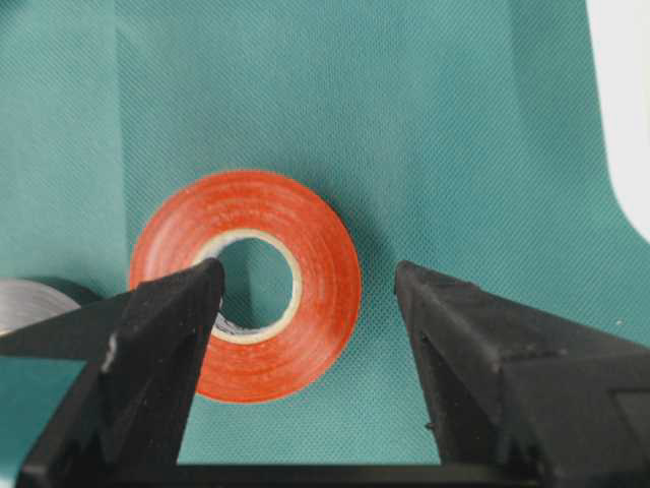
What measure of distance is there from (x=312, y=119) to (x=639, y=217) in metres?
0.107

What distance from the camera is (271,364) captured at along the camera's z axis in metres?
0.207

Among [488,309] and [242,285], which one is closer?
[488,309]

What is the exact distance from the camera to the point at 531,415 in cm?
8.1

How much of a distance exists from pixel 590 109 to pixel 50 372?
0.194m

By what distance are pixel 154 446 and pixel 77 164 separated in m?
0.142

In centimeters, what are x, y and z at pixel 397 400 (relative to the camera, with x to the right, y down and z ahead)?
(2.6, 5.0, 22.3)

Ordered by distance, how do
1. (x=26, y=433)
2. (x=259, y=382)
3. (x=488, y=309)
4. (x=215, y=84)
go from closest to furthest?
(x=26, y=433) → (x=488, y=309) → (x=259, y=382) → (x=215, y=84)

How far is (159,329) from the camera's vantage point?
0.115 m

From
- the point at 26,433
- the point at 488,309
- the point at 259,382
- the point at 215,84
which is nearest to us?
the point at 26,433

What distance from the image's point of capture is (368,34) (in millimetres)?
224

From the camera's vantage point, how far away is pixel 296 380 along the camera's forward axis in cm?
20.7

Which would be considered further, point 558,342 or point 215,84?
point 215,84

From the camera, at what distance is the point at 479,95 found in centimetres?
22.2

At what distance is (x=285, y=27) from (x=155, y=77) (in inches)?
1.90

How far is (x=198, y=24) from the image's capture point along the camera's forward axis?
0.749ft

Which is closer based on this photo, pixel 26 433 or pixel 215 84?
pixel 26 433

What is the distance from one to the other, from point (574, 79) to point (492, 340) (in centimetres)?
15.3

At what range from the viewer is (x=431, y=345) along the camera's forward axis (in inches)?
5.21

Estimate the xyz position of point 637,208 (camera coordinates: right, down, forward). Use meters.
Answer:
(0.085, -0.012, 0.176)

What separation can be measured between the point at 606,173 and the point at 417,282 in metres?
0.116

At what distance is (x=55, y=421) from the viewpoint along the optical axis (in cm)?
7.8

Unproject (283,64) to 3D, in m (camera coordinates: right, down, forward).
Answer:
(-0.013, -0.065, 0.226)
